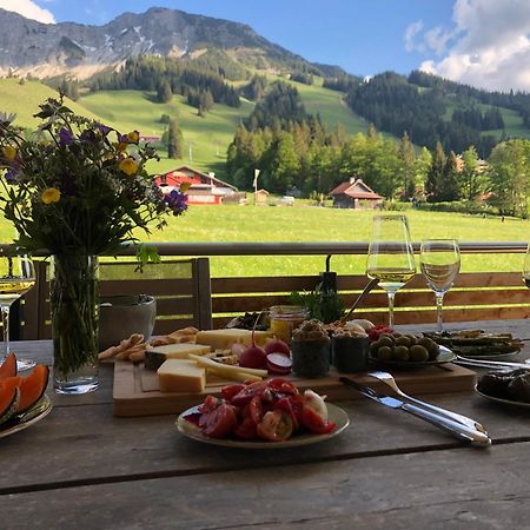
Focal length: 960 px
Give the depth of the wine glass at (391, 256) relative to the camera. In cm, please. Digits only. 160.1
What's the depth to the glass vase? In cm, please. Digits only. 131.7
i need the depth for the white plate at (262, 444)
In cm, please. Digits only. 105.4
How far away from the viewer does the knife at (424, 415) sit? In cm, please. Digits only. 115.8
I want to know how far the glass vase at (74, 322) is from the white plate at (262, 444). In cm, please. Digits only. 38.6
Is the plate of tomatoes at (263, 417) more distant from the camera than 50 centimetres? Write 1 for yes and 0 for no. 1
